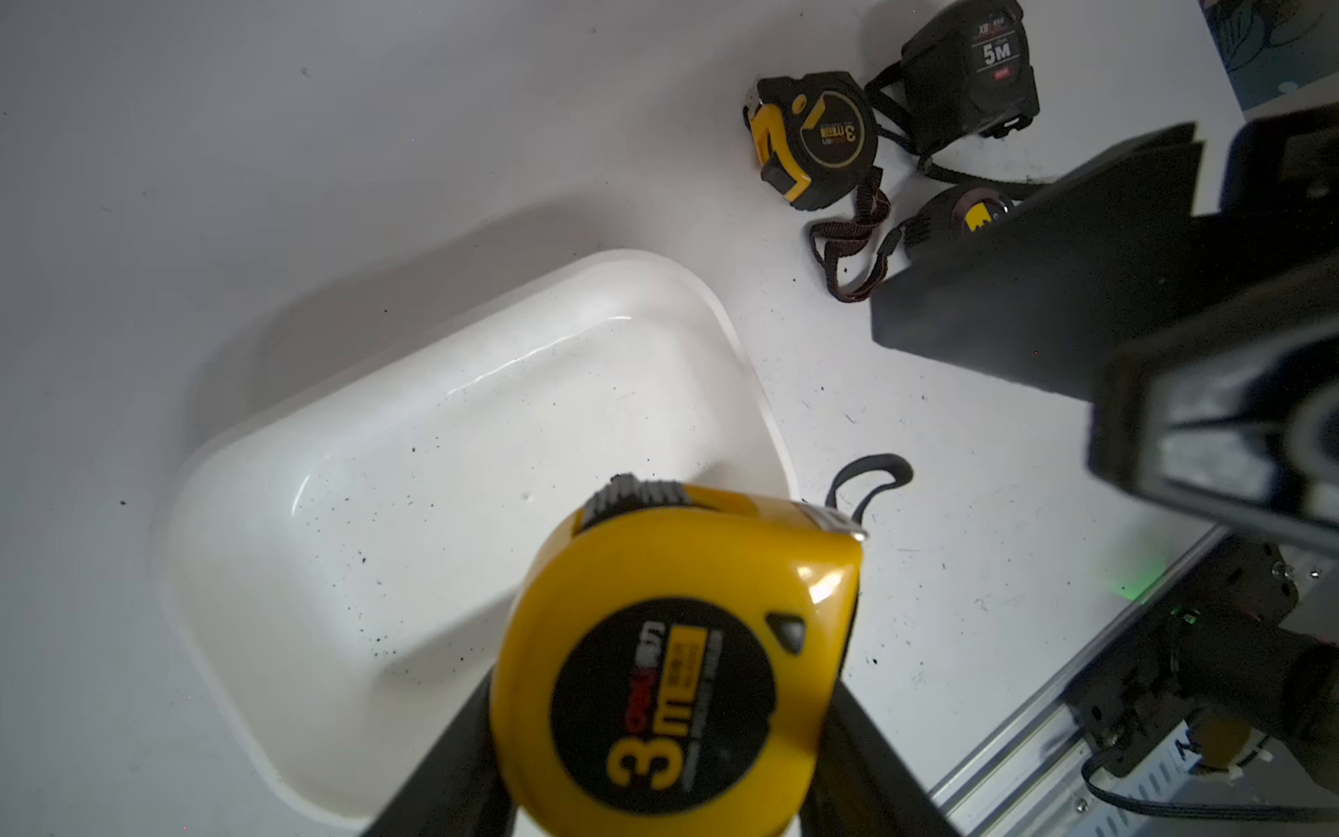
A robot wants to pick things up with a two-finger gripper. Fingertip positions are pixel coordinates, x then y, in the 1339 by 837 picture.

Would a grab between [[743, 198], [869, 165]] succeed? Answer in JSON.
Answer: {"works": false, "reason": "blocked"}

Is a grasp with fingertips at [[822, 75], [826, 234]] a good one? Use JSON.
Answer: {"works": true}

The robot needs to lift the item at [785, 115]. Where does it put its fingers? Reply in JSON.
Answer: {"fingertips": [[800, 73], [809, 235]]}

